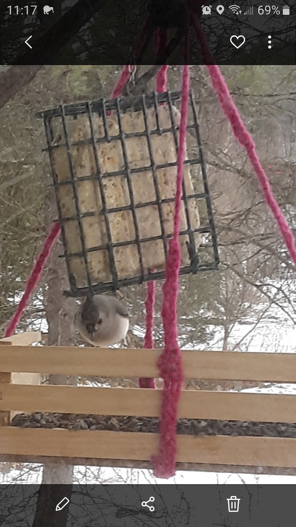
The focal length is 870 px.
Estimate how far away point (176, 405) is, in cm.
56.9
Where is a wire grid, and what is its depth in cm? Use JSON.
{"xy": [128, 172], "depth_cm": 63.3}
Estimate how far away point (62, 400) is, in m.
0.583
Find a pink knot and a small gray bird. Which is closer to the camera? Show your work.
Pink knot: at (171, 366), depth ≈ 56.4 cm
Small gray bird: at (102, 320), depth ≈ 70.9 cm
Compare the depths: 56.4 < 70.9
Closer: pink knot
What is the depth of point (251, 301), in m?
0.849
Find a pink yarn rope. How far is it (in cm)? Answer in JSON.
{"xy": [171, 316], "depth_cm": 57.8}
